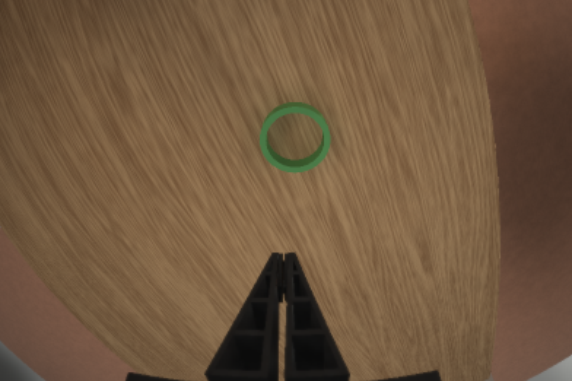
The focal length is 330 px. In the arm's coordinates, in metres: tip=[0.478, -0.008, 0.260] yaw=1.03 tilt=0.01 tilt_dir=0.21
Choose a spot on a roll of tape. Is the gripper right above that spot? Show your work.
Roll of tape: pixel (295, 162)
Where the gripper would land: (289, 101)
Gap right in the picture ~ 0.004 m
Gap up in the picture ~ -0.085 m
Picture right, in the arm's axes = (cos(yaw), sin(yaw)) = (cos(1.03), sin(1.03)) = (0.515, 0.857)
Picture up, in the arm's axes = (-sin(yaw), cos(yaw)) = (-0.857, 0.515)
Move = gap right * picture right + gap up * picture up = 0.004 * (0.515, 0.857) + (-0.085) * (-0.857, 0.515) = (0.075, -0.040) m
New position = tip + move = (0.478, -0.008) + (0.075, -0.040) = (0.553, -0.048) m
Length of the move = sqrt(0.075**2 + (-0.040)**2) = 0.085 m
Lined up (within 0.02 m)? 0.085 >= 0.02, so no
